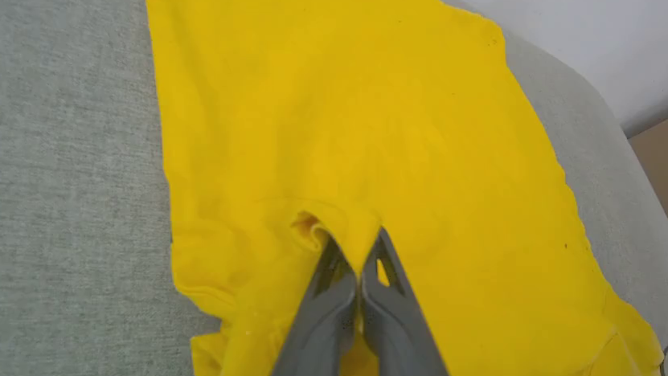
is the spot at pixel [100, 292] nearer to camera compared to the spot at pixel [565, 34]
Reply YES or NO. YES.
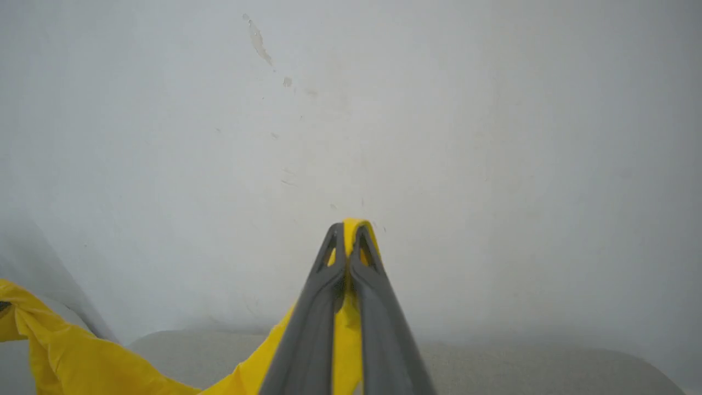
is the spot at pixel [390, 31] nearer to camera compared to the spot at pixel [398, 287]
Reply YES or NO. YES.
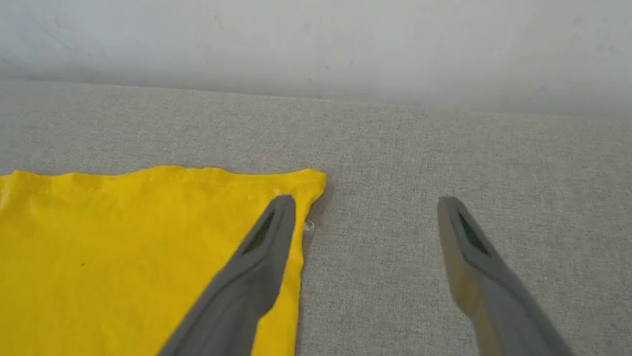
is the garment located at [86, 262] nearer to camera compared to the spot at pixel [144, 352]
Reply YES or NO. NO.
